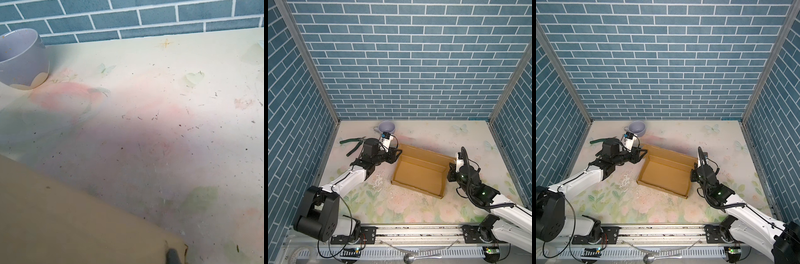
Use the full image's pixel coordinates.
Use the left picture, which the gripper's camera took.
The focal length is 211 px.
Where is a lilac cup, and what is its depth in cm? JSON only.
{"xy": [15, 57], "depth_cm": 37.9}
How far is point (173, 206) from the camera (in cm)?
25.8
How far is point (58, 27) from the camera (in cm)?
56.2
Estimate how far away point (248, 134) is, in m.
0.302
